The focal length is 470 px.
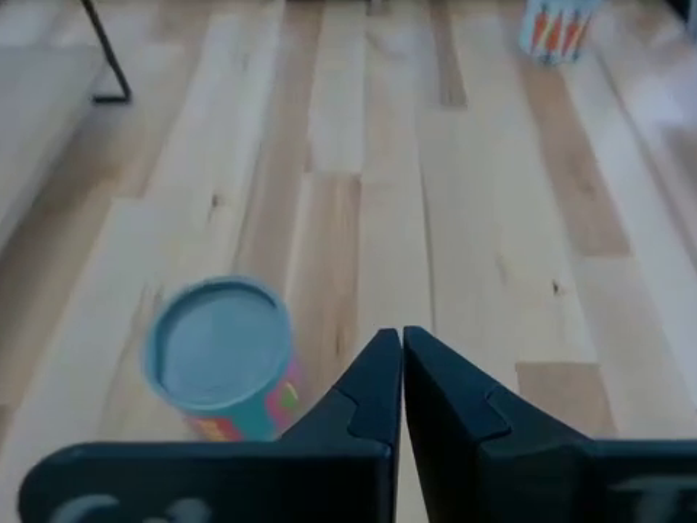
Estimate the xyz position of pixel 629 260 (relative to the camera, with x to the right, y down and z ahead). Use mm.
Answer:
(178, 0, 292)

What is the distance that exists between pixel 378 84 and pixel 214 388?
309mm

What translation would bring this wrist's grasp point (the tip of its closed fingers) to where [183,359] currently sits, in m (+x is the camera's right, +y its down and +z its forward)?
(-0.080, 0.020, 0.086)

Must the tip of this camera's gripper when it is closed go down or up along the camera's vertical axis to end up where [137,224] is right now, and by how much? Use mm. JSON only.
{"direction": "up", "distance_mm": 45}

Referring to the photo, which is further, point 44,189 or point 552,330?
point 44,189

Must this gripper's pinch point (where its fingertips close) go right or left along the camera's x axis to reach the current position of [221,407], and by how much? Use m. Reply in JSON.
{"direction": "left", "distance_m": 0.061}

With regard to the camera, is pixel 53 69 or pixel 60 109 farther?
pixel 53 69

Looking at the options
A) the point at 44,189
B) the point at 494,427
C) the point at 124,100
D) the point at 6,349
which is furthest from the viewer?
the point at 124,100

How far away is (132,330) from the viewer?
0.876ft

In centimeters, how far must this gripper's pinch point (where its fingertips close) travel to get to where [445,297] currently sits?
17.5

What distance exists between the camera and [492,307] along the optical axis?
27.3 centimetres

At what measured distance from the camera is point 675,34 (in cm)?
45.5

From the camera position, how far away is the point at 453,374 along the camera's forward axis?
79mm

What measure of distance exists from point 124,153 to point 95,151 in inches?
0.90

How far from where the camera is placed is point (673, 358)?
0.252 meters

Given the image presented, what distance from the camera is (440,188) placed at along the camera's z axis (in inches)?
13.09

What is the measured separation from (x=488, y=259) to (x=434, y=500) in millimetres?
231

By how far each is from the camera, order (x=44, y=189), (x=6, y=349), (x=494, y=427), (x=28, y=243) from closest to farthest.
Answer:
(x=494, y=427) < (x=6, y=349) < (x=28, y=243) < (x=44, y=189)

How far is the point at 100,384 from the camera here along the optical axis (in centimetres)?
24.8

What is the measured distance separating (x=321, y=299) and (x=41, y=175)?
0.623ft

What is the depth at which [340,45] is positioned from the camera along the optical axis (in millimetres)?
444

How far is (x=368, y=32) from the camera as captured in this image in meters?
0.459

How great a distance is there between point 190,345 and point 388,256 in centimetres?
13.9

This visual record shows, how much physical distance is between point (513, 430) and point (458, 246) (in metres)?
0.248

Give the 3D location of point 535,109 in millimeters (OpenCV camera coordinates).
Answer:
(154, -125, 386)

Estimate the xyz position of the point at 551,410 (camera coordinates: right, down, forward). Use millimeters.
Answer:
(103, 76, 236)

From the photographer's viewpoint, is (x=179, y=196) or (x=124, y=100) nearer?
(x=179, y=196)
